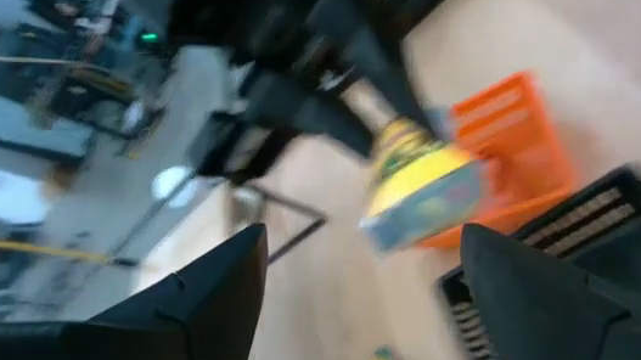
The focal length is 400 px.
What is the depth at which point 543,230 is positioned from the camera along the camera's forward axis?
0.883ft

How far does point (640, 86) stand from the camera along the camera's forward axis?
29.1cm

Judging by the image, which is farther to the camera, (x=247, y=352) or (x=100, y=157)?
(x=100, y=157)

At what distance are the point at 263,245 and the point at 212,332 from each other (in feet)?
0.102

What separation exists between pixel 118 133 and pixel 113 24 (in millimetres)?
1000

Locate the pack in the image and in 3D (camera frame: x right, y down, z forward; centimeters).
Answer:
(422, 183), at (2.8, 0.1, 10.8)

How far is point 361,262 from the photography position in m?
0.436

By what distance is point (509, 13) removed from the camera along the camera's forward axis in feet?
1.316

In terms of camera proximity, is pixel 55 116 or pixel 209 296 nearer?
pixel 209 296

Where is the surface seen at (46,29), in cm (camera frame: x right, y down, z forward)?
(-243.6, -133.7, 346.6)

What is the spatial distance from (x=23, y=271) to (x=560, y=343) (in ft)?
16.814

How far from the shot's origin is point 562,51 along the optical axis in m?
0.346

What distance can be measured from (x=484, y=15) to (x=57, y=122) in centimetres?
448.7

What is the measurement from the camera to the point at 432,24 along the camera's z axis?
1.564ft

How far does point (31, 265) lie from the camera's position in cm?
411.0

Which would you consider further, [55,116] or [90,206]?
[90,206]

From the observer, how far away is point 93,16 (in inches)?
138.46

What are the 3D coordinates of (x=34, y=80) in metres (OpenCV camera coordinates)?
(-2.584, -0.897, 3.537)
